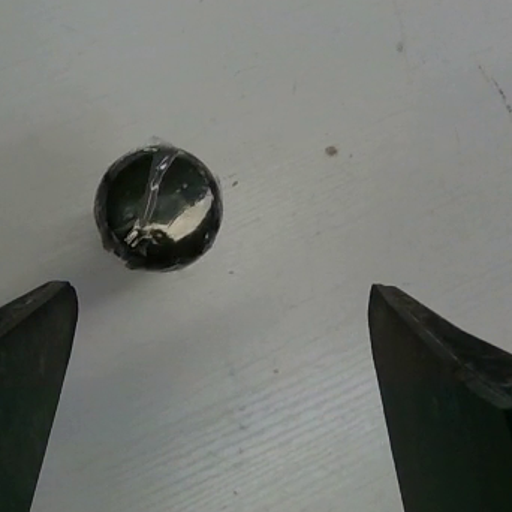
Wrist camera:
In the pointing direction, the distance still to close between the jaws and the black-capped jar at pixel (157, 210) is 4.2 cm.
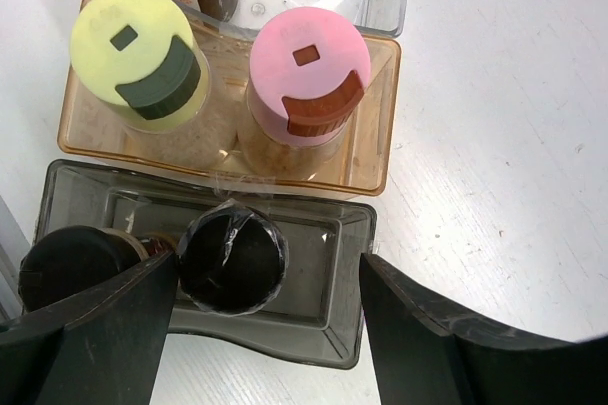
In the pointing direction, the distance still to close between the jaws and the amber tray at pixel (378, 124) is 7.7 cm.
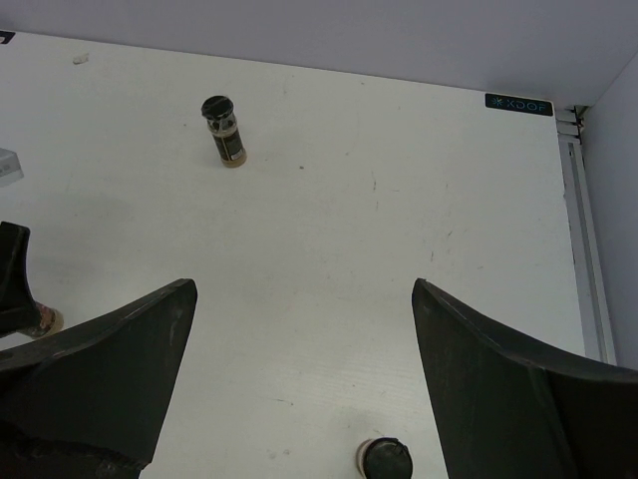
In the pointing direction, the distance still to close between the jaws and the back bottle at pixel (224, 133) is 36.4 cm.
